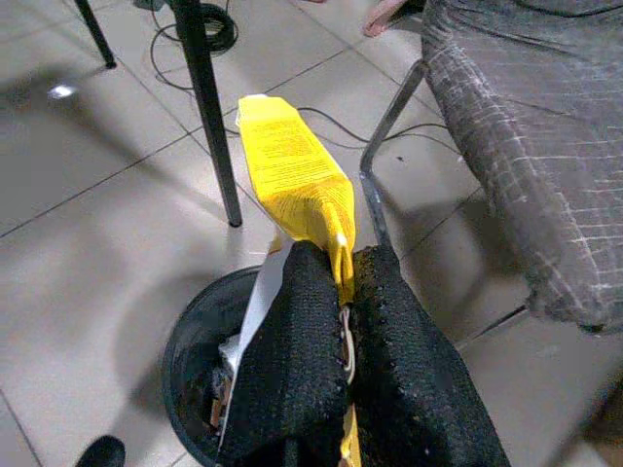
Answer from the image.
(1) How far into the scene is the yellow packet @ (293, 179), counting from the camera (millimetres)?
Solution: The estimated depth of the yellow packet @ (293, 179) from the camera is 118 millimetres.
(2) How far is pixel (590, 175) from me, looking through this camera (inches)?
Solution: From the viewpoint of this photo, pixel (590, 175) is 15.4 inches away.
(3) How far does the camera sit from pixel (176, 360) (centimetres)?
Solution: Measured from the camera, pixel (176, 360) is 45.7 centimetres away.
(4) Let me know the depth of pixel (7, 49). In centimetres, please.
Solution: Pixel (7, 49) sits 97.7 centimetres from the camera.
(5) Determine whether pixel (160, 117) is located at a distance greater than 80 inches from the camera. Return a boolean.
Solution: False
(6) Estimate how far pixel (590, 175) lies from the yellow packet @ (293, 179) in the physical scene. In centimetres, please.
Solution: The real-world distance between the yellow packet @ (293, 179) and pixel (590, 175) is approximately 39.4 centimetres.
